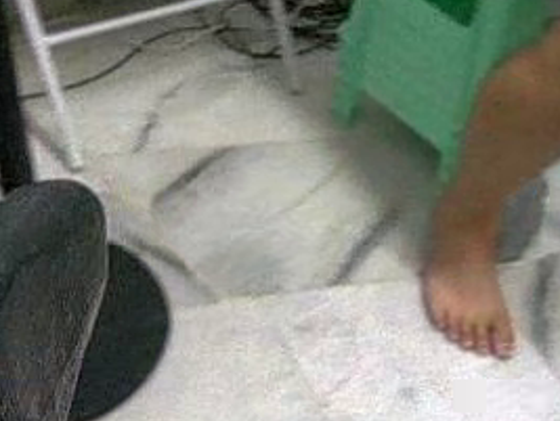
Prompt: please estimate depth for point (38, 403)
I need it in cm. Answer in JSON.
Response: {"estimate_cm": 8}

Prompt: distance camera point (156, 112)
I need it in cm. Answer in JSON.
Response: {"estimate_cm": 127}

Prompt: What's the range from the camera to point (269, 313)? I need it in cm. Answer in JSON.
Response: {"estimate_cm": 103}

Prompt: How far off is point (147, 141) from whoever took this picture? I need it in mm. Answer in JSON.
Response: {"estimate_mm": 1224}

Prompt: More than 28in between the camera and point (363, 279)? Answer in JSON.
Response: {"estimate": true}

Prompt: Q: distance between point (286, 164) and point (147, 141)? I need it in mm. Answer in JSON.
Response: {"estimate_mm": 199}

